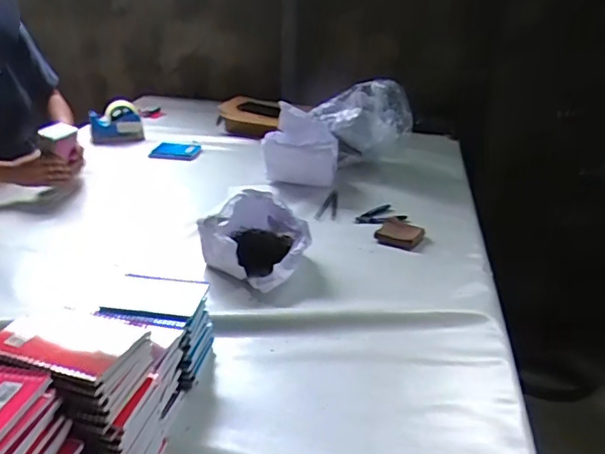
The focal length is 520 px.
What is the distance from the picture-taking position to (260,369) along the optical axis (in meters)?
0.763

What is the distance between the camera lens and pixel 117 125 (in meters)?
1.675

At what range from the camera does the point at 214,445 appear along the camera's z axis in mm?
647

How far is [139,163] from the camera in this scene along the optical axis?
159.0 centimetres

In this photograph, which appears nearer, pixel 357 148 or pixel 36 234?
pixel 36 234

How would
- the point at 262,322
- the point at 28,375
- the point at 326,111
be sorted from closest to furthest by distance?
the point at 28,375
the point at 262,322
the point at 326,111

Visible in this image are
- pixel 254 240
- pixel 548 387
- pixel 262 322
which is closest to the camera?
pixel 262 322

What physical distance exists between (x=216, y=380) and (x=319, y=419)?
16.3 centimetres

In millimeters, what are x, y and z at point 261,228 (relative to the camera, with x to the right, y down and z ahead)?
(-86, 4, 1083)

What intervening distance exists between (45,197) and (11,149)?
0.207 meters

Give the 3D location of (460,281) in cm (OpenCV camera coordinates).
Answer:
(30.7, 10.6, 100.4)

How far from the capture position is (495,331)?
2.779 ft

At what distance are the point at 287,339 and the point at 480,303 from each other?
1.198 feet

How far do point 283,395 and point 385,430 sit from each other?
5.73 inches

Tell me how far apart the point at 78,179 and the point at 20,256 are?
39.5 cm

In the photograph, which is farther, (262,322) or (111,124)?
(111,124)

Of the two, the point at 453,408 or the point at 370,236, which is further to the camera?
the point at 370,236

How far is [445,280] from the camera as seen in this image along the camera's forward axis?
1.003 metres

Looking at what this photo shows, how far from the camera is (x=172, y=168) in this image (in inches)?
62.33

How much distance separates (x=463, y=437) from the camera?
25.87 inches

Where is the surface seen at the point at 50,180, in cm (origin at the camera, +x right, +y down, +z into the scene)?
(-63.8, -11.8, 130.8)

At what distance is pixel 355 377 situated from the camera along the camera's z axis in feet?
2.461

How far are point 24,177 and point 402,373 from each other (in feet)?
3.377
